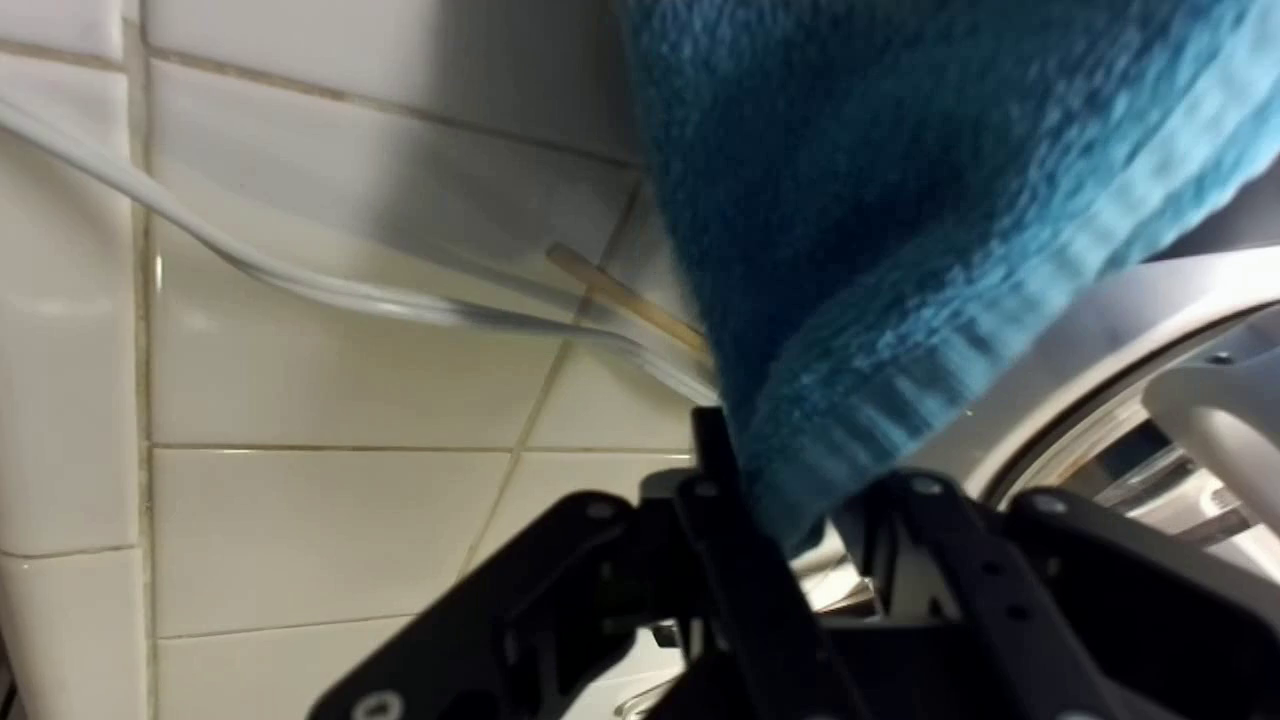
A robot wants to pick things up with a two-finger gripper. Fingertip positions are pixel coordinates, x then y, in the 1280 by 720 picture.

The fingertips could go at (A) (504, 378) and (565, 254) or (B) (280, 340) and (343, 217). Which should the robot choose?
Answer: B

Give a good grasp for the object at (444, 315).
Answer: [[357, 333], [397, 254]]

